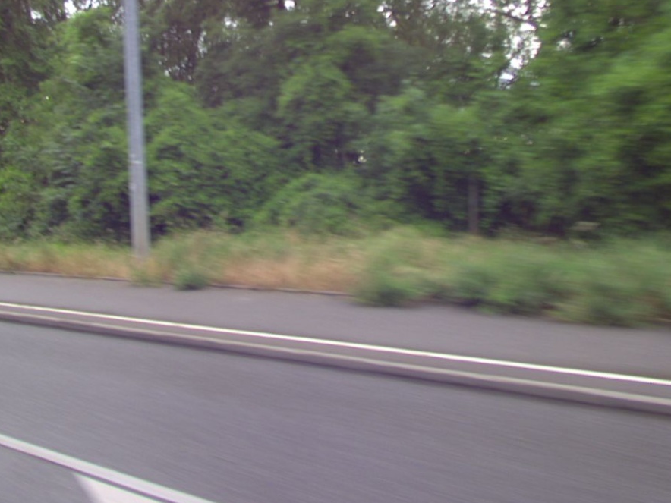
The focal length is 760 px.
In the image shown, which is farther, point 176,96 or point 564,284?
point 176,96

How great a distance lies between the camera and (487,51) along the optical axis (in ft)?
60.9

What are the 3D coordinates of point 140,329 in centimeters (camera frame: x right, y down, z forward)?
(-240, 94, 912)

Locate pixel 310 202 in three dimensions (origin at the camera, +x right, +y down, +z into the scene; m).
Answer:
(-0.54, -0.97, 15.38)

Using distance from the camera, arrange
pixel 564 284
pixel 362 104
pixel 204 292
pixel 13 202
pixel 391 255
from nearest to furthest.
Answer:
pixel 564 284 < pixel 391 255 < pixel 204 292 < pixel 362 104 < pixel 13 202

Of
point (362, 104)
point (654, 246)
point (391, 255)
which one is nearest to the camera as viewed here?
point (654, 246)

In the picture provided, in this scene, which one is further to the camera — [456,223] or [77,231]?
[77,231]

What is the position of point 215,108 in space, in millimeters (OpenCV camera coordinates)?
(-3649, -4219, 22668)

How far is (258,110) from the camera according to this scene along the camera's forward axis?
19672 millimetres

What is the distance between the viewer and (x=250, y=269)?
39.7ft

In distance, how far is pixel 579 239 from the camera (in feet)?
43.1

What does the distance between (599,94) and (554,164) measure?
158cm

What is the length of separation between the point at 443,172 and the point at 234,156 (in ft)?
16.1

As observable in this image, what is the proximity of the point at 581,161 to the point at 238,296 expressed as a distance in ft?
19.5

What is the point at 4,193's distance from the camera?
26.5 metres

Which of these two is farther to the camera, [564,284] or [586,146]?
[586,146]

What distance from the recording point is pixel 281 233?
1528cm

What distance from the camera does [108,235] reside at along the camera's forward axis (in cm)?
2016

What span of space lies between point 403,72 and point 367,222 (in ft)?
17.0

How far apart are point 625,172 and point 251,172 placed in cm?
834

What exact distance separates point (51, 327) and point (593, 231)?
28.1 feet

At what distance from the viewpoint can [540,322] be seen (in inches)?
345

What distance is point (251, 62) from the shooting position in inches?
749
